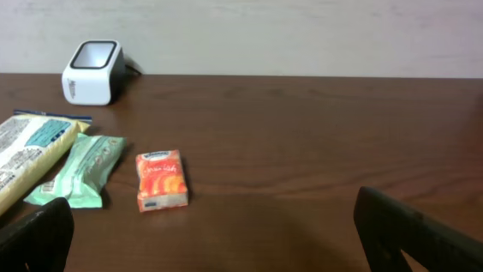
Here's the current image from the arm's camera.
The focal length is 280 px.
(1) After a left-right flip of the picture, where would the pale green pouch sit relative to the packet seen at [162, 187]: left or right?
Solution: right
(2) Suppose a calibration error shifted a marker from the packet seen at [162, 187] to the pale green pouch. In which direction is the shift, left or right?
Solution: left
